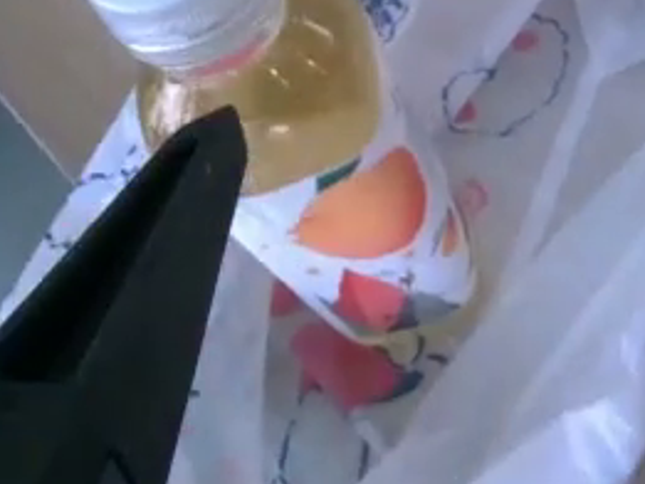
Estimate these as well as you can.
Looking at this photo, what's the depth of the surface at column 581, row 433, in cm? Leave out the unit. 21.9
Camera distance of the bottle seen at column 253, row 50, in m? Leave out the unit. 0.181
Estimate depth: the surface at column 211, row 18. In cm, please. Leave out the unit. 17.0
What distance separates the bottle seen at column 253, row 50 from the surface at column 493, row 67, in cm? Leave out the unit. 18.9
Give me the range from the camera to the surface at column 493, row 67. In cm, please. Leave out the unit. 34.4
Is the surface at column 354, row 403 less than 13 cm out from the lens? No.
